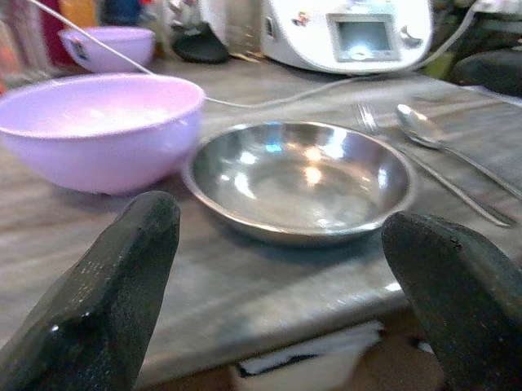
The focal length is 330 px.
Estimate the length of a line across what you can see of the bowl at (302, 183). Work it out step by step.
Actual size ~ 14.8 cm
Edges: (186, 183), (417, 183)
Size in pixels = 417 - 186 = 231 px
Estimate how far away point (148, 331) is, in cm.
7.9
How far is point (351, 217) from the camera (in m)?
0.222
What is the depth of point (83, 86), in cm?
28.7
